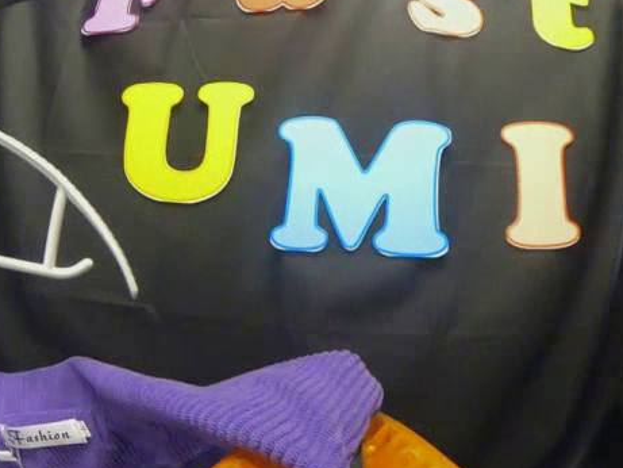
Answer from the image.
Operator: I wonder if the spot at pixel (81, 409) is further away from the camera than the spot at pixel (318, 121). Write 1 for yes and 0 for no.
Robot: 0
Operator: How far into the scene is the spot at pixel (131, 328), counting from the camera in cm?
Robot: Around 91.8cm.
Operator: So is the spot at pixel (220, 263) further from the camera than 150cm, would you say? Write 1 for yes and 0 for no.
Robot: 0
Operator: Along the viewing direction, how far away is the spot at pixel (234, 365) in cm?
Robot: Around 90.8cm.
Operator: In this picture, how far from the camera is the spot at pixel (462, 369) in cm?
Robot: Around 89.3cm.
